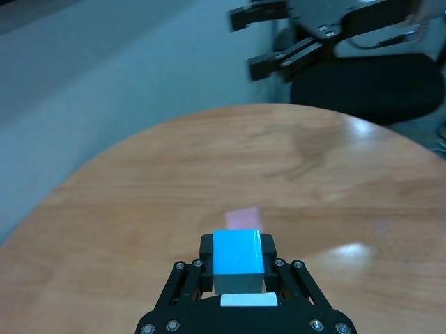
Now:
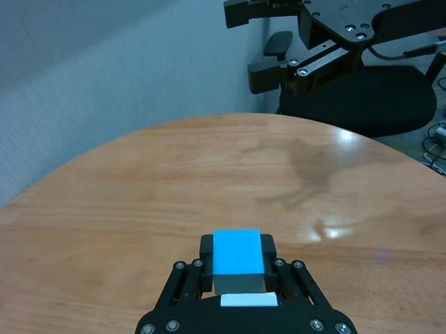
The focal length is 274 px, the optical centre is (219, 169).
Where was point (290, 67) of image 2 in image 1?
[276, 60]
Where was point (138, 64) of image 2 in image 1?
[156, 66]
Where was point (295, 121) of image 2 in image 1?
[297, 108]
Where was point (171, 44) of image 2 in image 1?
[184, 46]
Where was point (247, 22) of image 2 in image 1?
[246, 27]
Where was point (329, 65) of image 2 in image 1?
[307, 57]
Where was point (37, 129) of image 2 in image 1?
[76, 125]
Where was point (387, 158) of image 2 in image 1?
[377, 136]
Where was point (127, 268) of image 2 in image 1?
[158, 232]
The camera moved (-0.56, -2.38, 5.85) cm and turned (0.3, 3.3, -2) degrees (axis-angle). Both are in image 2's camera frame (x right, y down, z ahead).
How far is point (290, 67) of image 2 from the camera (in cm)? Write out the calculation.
Match in image 1: (276, 60)
Lens distortion: small
With the camera's turn undone = (276, 60) rotated by (-0.3, -3.3, 2) degrees = (263, 65)
Disparity in x = 263 − 290 = -27 px
Pixels from centre = 263 − 219 = 44 px
Depth = (focal length × move right − pixels from centre × move ahead) ÷ disparity = (274 × (-0.56) − 44 × 5.85) ÷ (-27) = (-153.44 − 257.4) ÷ (-27) = -410.84 ÷ (-27) = 15.2 cm
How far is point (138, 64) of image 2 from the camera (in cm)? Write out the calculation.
Match in image 1: (156, 66)
Lens distortion: small
With the camera's turn undone = (156, 66) rotated by (-0.3, -3.3, 2) degrees = (143, 64)
Disparity in x = 143 − 138 = 5 px, too small to triangulate
Depth by eye ≈ 54.3 cm
